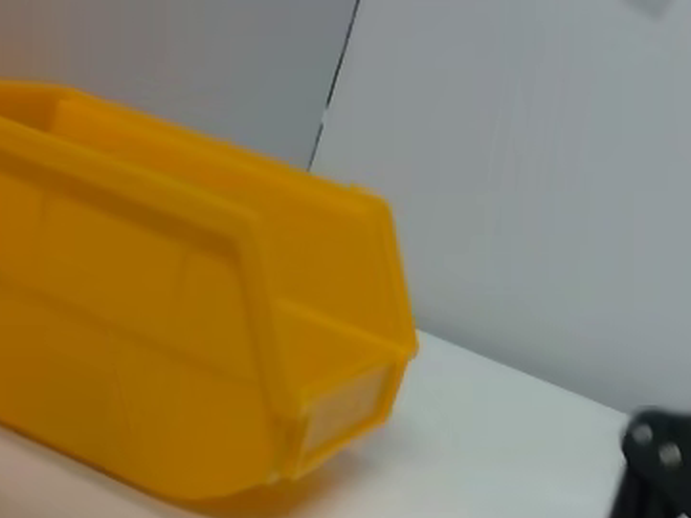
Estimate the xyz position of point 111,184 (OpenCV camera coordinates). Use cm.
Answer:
(-8.5, -2.7, 42.3)

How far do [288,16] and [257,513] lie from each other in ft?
1.33

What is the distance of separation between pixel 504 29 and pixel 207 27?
0.23 metres

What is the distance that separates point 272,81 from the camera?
0.78 meters

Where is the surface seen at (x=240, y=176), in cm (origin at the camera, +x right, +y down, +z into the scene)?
(-4.9, -3.9, 54.7)

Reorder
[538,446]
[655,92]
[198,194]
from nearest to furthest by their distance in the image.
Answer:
[198,194], [538,446], [655,92]

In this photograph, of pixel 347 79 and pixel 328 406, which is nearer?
pixel 328 406

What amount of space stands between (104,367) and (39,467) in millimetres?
46

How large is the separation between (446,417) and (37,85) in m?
0.28

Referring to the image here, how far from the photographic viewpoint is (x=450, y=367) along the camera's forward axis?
0.76 m

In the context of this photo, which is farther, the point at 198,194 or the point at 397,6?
the point at 397,6

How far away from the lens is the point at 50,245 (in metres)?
0.44

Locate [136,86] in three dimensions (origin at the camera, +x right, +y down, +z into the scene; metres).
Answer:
(-0.115, -0.095, 0.646)

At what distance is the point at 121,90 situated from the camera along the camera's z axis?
2.082 feet

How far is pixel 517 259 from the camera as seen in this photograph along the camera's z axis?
833 mm

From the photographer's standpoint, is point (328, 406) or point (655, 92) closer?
point (328, 406)

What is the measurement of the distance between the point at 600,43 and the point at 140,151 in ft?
1.22

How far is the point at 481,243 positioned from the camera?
0.84 m

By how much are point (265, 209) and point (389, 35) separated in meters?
0.34

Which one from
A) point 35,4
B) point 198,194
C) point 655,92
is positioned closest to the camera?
point 198,194

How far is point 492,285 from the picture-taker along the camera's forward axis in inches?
33.15

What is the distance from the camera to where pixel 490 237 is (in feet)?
2.75

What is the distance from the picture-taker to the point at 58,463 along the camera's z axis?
1.484ft
